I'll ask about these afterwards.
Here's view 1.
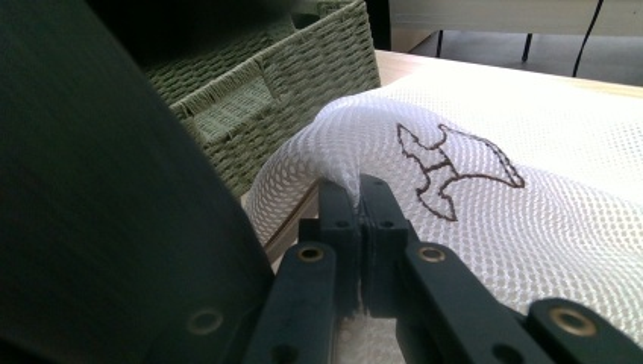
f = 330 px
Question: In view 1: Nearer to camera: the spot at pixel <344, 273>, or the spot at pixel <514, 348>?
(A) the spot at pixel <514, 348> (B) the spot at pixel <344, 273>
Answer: (A)

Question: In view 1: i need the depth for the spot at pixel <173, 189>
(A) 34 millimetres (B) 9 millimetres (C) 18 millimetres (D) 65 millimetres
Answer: (D)

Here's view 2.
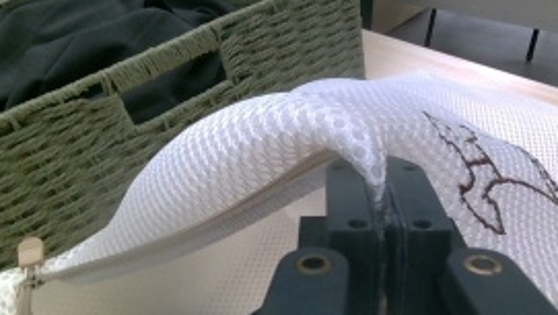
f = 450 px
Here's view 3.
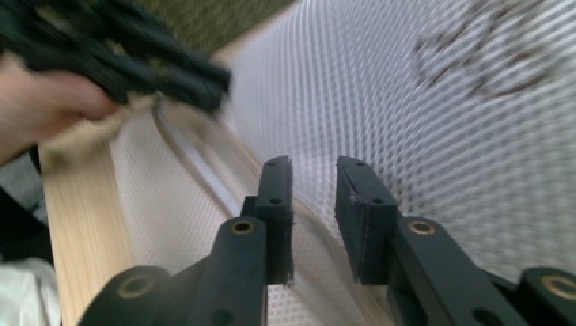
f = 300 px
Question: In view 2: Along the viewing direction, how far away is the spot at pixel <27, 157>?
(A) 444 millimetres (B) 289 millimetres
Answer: (B)

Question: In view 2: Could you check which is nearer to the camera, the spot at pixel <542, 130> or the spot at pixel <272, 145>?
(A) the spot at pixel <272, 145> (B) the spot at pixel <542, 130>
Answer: (A)

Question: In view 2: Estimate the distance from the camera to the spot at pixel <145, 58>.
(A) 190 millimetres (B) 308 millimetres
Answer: (B)

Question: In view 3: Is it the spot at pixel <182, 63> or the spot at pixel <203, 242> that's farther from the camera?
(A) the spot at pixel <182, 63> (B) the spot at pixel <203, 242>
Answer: (A)

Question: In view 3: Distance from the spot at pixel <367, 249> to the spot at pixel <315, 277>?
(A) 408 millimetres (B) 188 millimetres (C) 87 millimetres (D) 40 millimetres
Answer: (C)

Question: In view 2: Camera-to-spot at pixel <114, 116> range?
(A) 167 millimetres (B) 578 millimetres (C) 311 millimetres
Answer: (C)

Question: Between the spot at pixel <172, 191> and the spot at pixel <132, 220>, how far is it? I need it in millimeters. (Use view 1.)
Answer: 9 millimetres

